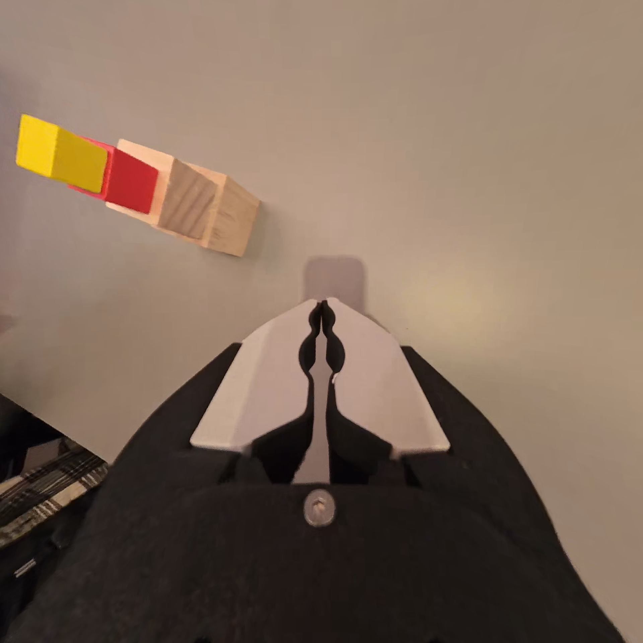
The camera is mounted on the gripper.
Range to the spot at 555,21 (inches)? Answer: about 6.6 in
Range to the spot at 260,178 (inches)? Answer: about 8.9 in
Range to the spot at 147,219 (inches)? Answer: about 6.0 in
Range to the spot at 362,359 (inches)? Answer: about 3.5 in
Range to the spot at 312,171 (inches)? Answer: about 8.5 in
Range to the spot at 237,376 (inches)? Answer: about 3.2 in
